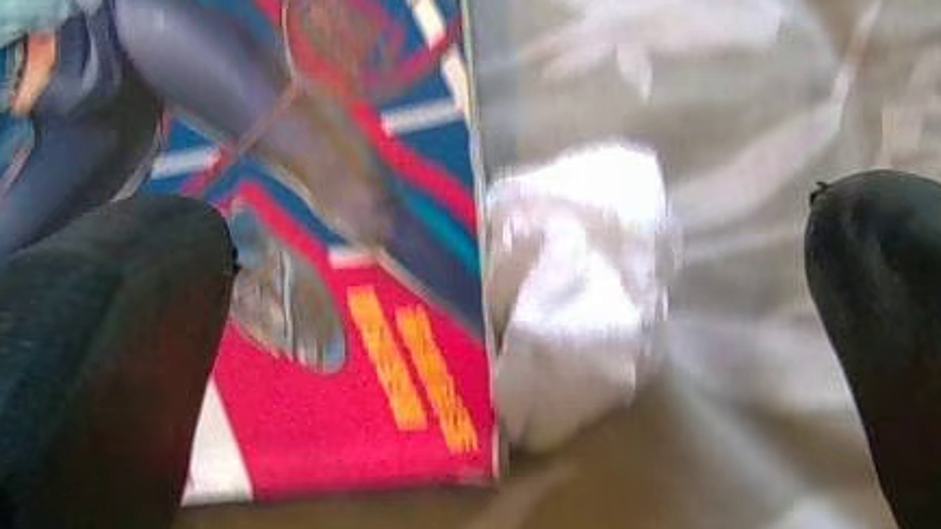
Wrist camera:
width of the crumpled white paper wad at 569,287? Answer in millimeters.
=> ~32 millimeters.
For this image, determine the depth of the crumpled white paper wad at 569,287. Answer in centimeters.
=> ~15.7 centimeters.
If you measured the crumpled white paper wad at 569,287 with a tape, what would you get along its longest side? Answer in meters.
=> ~0.052 meters.
